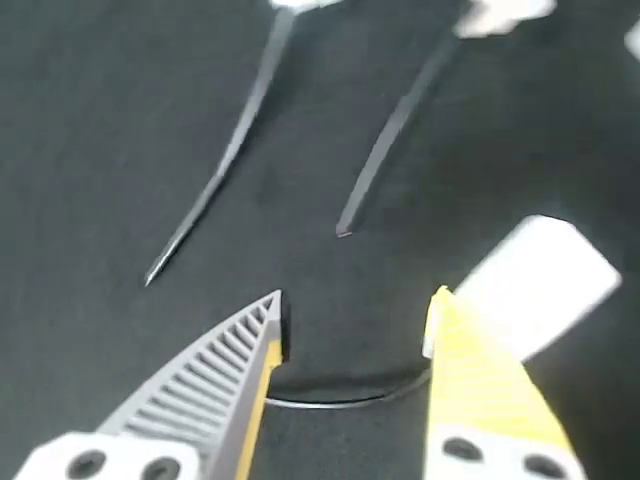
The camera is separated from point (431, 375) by 0.180 m.
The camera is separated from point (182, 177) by 0.187 m.
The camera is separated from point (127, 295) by 0.194 m.
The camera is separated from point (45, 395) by 0.202 m.
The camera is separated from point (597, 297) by 0.169 m.
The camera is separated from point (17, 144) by 0.195 m.
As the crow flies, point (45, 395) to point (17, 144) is 0.110 m.
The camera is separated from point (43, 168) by 0.194 m.
